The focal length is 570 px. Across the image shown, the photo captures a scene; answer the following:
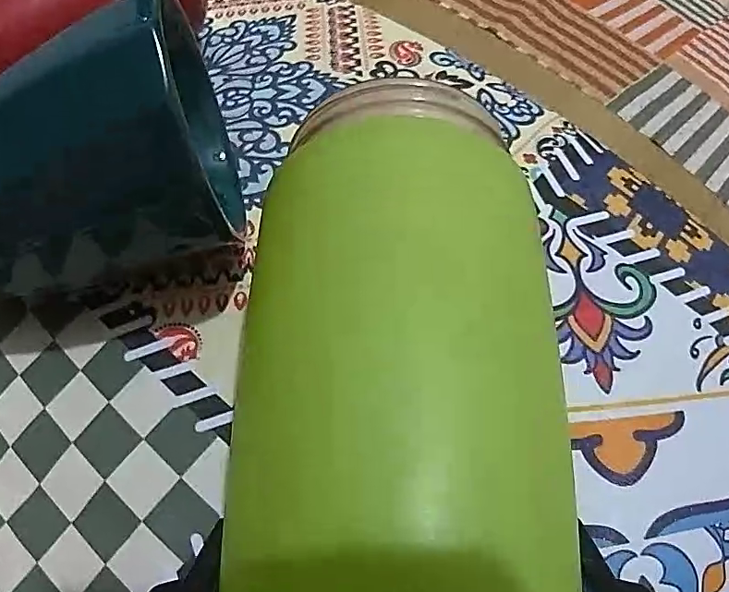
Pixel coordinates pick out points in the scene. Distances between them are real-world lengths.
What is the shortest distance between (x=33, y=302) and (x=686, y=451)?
194 millimetres

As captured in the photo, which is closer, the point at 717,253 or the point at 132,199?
the point at 132,199

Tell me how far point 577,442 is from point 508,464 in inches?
2.62

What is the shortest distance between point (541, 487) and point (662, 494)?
7.3 cm

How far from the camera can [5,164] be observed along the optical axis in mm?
103

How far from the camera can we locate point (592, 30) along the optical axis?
514 mm

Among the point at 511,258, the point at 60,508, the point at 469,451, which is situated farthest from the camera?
the point at 60,508

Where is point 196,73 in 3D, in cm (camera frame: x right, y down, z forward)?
(-4.7, -6.4, 14.9)

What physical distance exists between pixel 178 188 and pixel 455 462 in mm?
78

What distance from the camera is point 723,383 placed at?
0.143m

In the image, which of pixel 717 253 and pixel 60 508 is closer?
pixel 60 508

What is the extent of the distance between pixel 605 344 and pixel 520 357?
0.071m

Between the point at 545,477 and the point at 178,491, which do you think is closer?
the point at 545,477

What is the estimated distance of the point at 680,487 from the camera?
0.128 meters

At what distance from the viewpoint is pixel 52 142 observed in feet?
0.336

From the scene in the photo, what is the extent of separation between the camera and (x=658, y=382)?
14.3 centimetres

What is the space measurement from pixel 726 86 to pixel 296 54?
511 millimetres

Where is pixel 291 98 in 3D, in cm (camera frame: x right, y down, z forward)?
(-2.6, -7.1, 19.5)

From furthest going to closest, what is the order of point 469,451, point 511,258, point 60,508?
point 60,508, point 511,258, point 469,451

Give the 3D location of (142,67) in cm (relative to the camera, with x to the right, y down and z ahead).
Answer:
(-4.4, -4.7, 10.2)

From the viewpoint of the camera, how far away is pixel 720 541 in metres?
0.120

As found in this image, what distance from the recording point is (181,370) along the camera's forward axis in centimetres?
14.4

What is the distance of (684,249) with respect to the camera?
0.166 metres
